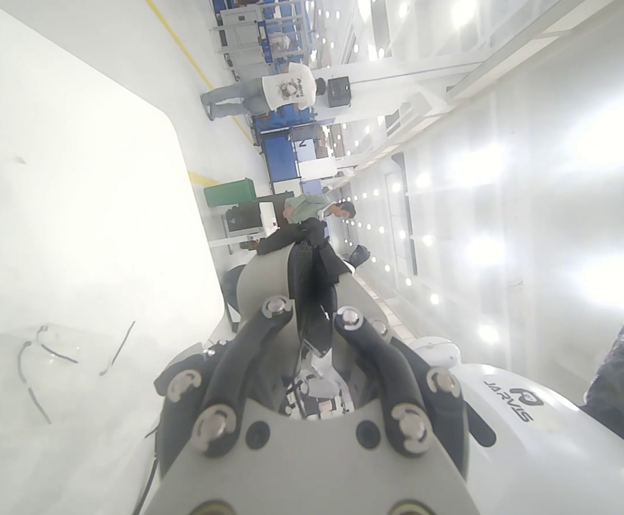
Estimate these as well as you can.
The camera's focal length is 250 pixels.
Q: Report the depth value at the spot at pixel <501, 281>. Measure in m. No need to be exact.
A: 3.8 meters.
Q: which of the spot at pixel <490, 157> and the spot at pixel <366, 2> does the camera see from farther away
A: The spot at pixel <366, 2>.
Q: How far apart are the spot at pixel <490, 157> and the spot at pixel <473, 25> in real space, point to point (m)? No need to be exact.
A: 1.8 meters.
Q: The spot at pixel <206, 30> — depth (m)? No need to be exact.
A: 3.7 meters.
